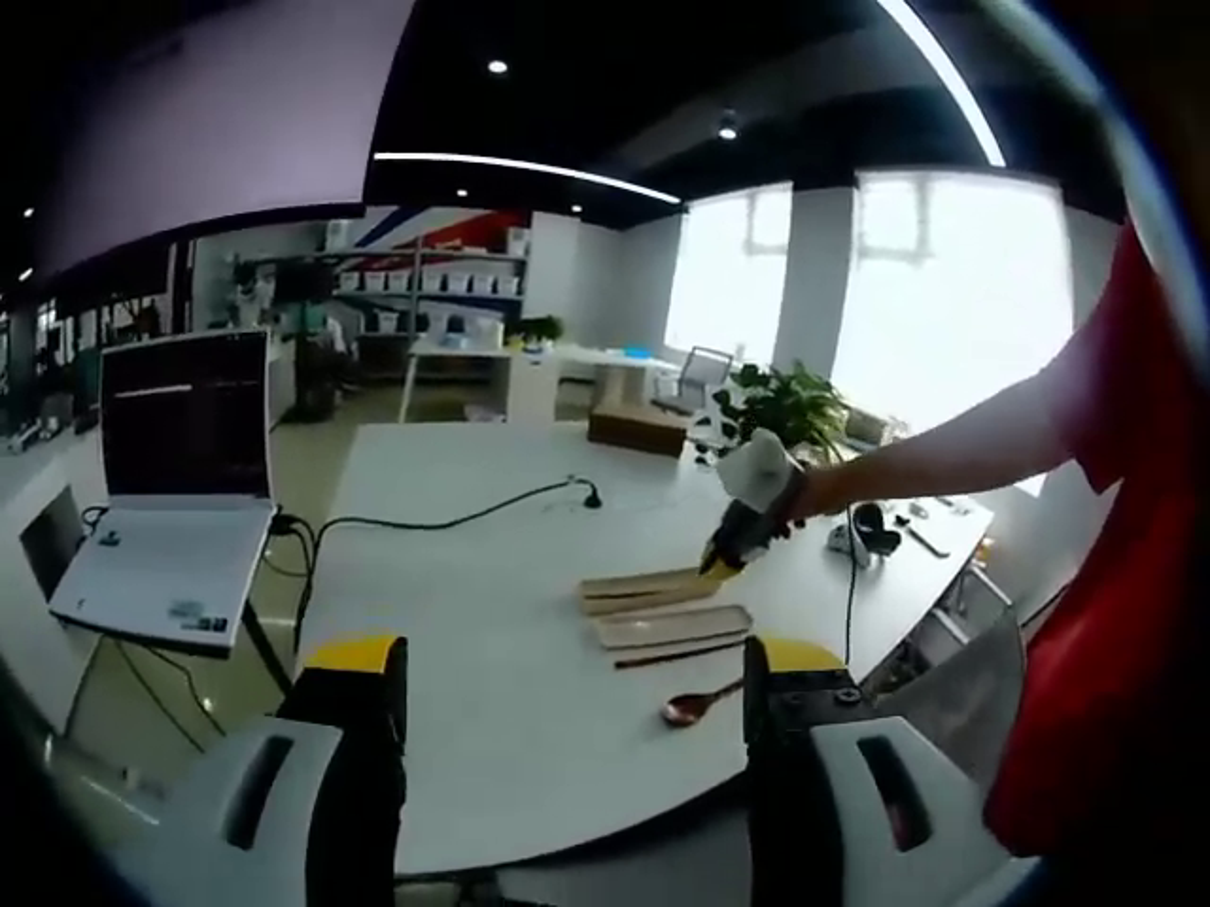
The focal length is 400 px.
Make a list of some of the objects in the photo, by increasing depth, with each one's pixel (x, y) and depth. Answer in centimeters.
- wooden spoon: [685, 709], 37.3 cm
- wooden tray: [647, 630], 50.6 cm
- wooden tray: [600, 596], 55.2 cm
- green potted plant: [804, 410], 106.5 cm
- brown cardboard box: [651, 429], 120.7 cm
- green potted plant: [535, 333], 361.8 cm

